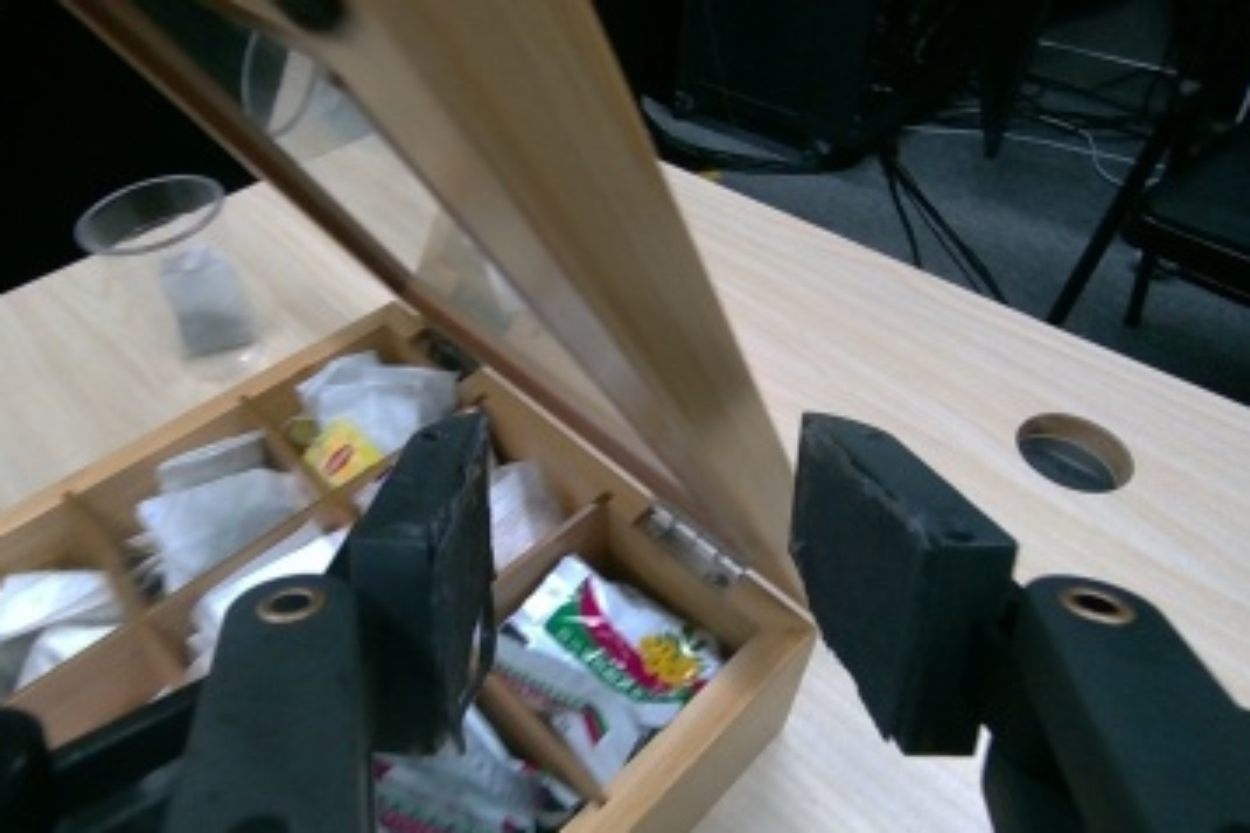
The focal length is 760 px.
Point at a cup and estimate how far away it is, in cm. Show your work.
Position in the image: (148, 222)
Endpoints: (140, 182), (185, 358)
Span in the image = √((185 - 140)² + (358 - 182)²) = 182 px
Actual span ≈ 9.5 cm
Depth = focal length × actual span / span in the image = 760 × 9.5 / 182 = 39.7 cm
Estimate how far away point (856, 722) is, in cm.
27.8
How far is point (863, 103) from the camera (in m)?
1.68
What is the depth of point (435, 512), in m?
0.07
